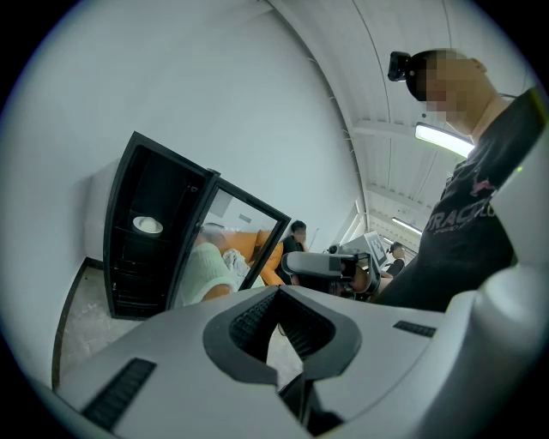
### Is the surface at [259, 140] more than 0.57 meters from where the picture was taken? Write 1 for yes and 0 for no.
1

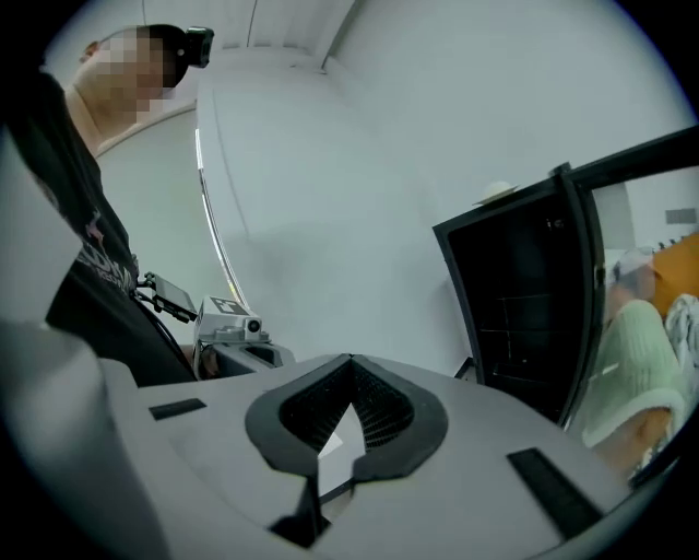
### Is the surface at [225, 146] more than 0.3 meters from where the picture was taken? Write 1 for yes and 0 for no.
1

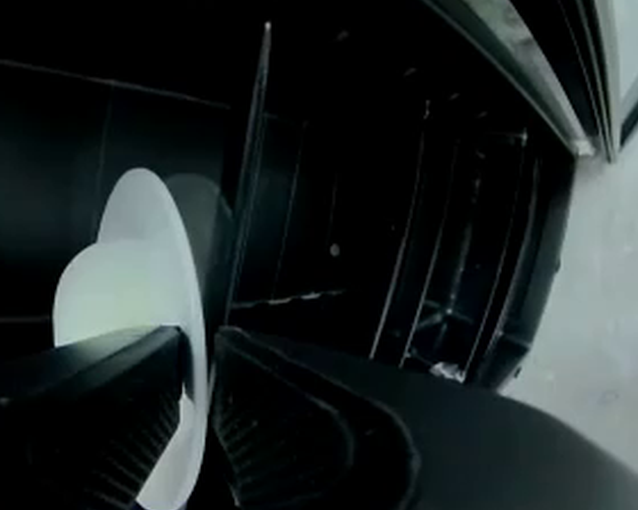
### Is the surface at [67, 187] more than 0.52 meters from where the picture was taken? Write 1 for yes and 0 for no.
0

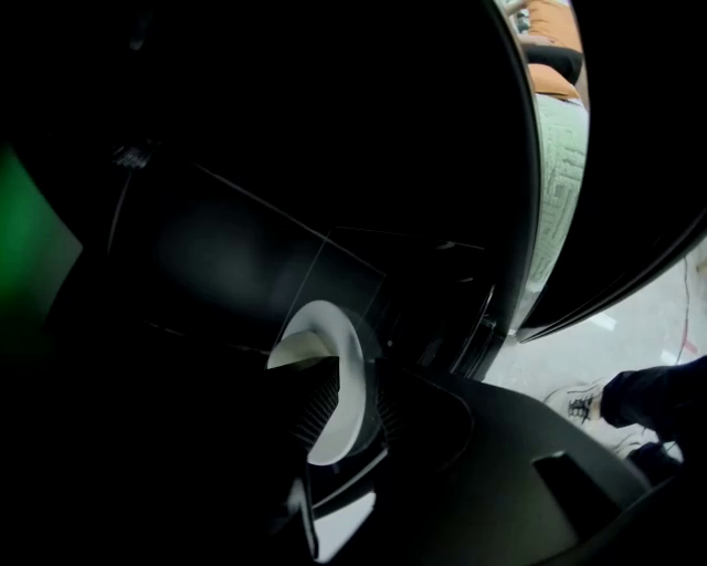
### Is the surface at [323, 398] more than 0.07 meters from where the picture was taken? Write 1 for yes and 0 for no.
1

